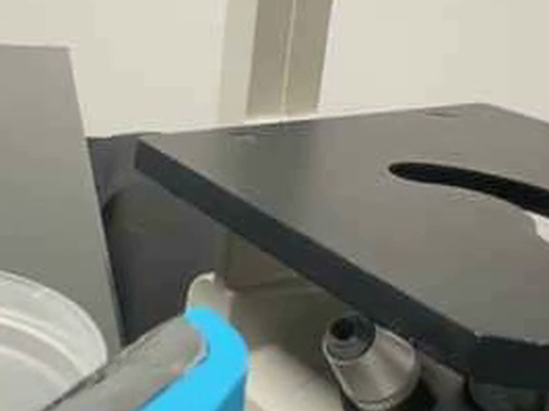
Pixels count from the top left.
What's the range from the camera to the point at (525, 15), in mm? Roughly 1095 mm.
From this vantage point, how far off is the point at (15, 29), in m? Roughly 1.037 m.
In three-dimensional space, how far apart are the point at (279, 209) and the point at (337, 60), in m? Roughly 0.850 m.
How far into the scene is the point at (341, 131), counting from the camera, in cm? Roughly 35.8 cm.
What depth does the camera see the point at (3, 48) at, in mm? Roughly 591 mm.
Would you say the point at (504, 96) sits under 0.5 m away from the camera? No.
